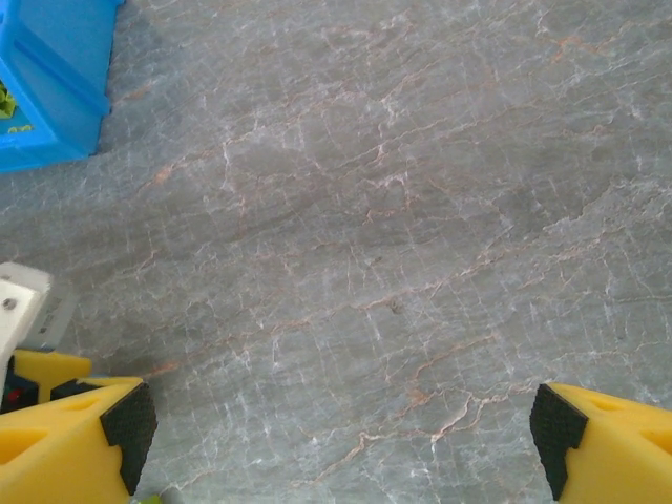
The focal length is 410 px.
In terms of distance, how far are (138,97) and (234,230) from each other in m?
0.18

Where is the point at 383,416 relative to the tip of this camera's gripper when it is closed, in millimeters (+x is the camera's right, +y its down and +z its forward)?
(30, 81, 190)

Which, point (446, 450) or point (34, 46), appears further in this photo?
point (34, 46)

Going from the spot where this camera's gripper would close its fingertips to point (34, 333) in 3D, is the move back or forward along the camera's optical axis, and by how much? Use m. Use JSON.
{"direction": "forward", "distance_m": 0.125}

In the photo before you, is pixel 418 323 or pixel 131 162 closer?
pixel 418 323

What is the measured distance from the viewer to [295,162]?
1.144 feet

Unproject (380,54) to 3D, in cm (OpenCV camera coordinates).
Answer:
(3.6, -17.3, 36.3)

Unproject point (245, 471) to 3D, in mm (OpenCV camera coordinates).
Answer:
(-68, 159, 290)

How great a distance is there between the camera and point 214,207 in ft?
1.15

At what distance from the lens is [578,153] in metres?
0.31

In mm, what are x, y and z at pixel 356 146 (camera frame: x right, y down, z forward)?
(14, -85, 342)

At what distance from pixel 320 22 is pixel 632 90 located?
27.0 centimetres

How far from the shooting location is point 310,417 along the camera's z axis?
0.956 ft

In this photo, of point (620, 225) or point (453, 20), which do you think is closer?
point (620, 225)

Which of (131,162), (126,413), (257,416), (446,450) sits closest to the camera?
(126,413)

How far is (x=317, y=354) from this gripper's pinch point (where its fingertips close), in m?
0.21

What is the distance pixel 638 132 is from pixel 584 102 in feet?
0.15

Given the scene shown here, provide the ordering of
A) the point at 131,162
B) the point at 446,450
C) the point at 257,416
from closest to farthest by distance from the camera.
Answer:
the point at 446,450 < the point at 257,416 < the point at 131,162

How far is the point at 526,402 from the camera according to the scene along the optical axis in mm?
270

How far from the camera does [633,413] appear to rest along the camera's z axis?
7.4 cm

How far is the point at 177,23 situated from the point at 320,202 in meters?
0.26

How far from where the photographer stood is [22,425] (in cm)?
7.0

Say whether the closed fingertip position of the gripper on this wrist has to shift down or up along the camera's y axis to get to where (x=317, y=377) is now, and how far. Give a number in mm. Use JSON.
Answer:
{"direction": "down", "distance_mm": 58}

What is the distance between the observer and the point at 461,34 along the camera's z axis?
0.35 m

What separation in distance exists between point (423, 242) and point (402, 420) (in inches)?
5.04

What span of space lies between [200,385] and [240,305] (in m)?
0.07

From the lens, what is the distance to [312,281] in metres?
0.32
